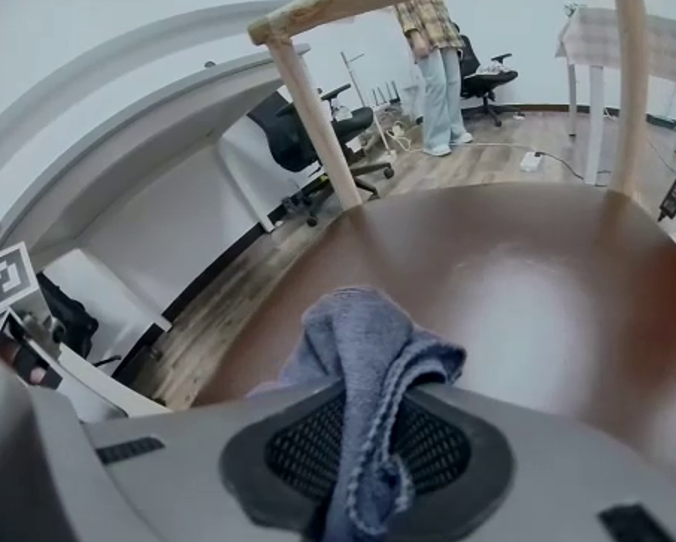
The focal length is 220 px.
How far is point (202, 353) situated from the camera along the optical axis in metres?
0.944

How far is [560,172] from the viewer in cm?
76.2

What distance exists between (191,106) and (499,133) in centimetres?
202.9

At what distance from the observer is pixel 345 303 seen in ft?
0.346

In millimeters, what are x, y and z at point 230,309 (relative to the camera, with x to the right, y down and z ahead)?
(-531, 188, 1083)

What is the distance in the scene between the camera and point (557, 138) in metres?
1.011

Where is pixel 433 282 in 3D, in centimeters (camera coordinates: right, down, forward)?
(6.9, 0.9, 15.3)

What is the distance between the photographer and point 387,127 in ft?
5.887

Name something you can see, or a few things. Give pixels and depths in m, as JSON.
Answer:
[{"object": "blue cloth", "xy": [358, 336], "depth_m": 0.097}]

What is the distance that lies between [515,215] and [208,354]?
113.1 centimetres

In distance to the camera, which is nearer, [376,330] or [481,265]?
[376,330]

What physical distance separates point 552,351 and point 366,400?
99 millimetres

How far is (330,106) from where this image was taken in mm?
1238

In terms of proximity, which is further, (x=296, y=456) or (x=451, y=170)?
(x=451, y=170)

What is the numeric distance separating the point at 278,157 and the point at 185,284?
3.093 ft

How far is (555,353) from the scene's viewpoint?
80 millimetres

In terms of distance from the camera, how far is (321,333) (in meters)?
0.106

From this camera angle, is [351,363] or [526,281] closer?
[351,363]
